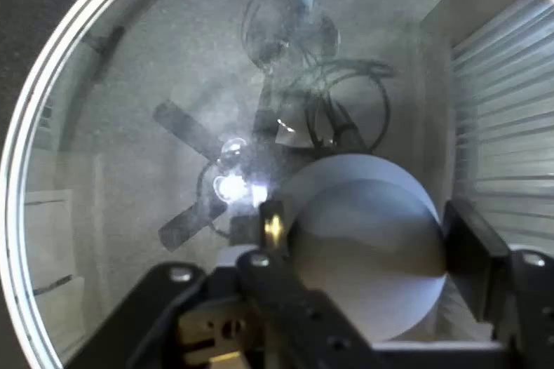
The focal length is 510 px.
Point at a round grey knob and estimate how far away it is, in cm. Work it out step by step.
Pixel: (371, 261)
Opposite edges: (317, 160), (417, 324)
Span in the image = √((417 - 317)² + (324 - 160)²) = 192 px
Actual span ≈ 6.2 cm
Depth = focal length · actual span / span in the image = 510 · 6.2 / 192 = 16.5 cm
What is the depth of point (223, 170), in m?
0.236
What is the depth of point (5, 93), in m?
0.236
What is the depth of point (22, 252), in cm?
20.4
